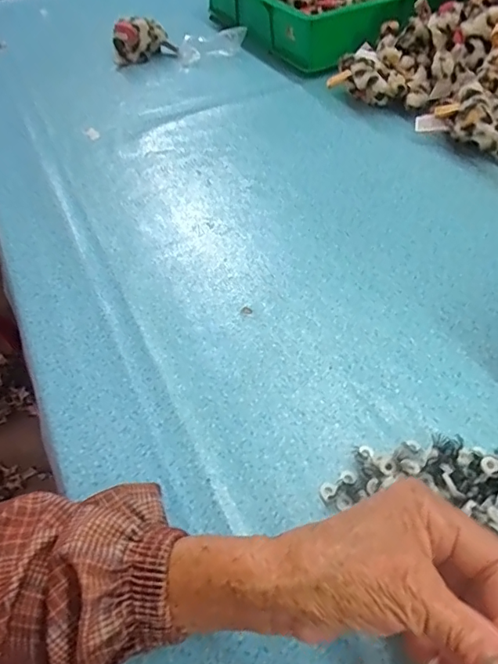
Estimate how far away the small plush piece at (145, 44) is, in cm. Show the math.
Edge pixels: (117, 60), (178, 47)
Actual span ≈ 10.3 cm
Span in the image = √((178 - 117)² + (60 - 47)²) = 62 px
Focal length ≈ 490 px
Distance from the camera = focal length × actual span / span in the image = 490 × 10.3 / 62 = 81.4 cm
